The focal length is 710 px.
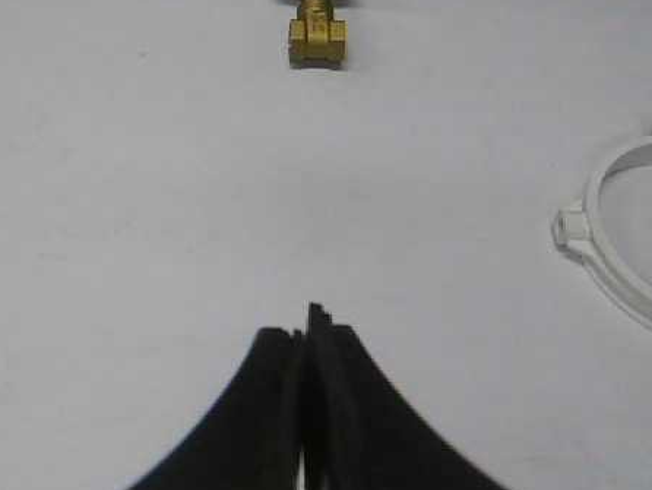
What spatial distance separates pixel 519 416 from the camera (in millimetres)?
333

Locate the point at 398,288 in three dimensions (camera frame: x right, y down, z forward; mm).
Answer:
(36, 22, 363)

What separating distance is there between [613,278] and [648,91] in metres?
0.156

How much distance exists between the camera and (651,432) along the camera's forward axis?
13.17 inches

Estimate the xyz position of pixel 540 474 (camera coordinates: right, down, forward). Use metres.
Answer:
(0.092, 0.098, 0.320)

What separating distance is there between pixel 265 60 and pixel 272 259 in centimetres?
14.5

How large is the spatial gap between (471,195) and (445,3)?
0.532 ft

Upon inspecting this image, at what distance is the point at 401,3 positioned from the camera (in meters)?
0.482

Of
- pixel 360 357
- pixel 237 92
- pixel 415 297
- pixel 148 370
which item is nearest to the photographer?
pixel 360 357

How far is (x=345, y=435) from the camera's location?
0.087 metres

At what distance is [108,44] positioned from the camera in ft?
1.431

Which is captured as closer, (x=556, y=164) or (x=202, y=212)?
(x=202, y=212)

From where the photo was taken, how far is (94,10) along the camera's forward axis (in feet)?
1.481

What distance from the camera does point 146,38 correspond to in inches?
17.42

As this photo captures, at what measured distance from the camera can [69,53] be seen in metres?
0.430

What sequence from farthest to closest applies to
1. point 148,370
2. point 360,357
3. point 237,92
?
1. point 237,92
2. point 148,370
3. point 360,357

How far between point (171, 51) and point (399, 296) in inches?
8.33

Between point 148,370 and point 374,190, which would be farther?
point 374,190

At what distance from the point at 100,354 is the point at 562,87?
12.45 inches

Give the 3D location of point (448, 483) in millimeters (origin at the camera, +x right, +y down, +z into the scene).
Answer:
(13, 24, 76)

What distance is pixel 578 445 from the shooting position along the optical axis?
32.8 cm

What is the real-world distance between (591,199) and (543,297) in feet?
0.196

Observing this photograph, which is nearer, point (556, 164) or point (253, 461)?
point (253, 461)
